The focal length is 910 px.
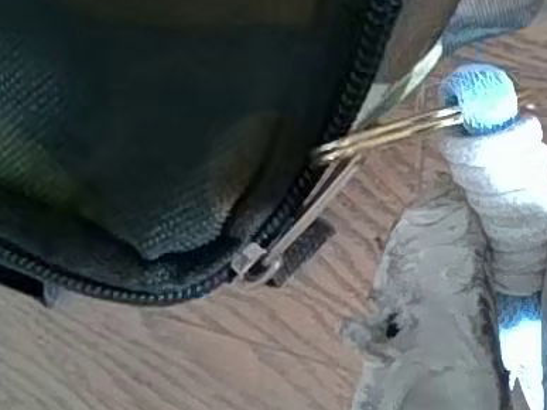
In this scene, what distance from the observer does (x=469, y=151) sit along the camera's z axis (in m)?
0.110

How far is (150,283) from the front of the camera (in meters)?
0.154

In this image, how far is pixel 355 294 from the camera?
1.149 feet

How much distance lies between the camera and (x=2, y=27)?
156 millimetres

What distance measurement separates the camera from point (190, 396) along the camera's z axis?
1.385 ft

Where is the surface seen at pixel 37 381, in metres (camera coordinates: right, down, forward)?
(-0.113, 0.088, 0.472)

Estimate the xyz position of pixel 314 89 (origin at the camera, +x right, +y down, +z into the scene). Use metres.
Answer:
(0.007, -0.017, 0.139)

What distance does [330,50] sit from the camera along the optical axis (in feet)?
0.446

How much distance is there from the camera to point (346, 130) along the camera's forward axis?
14.6cm

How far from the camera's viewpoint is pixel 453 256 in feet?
0.357

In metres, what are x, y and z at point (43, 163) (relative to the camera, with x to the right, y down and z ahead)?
(-0.037, -0.007, 0.160)

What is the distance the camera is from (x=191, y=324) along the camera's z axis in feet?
1.322
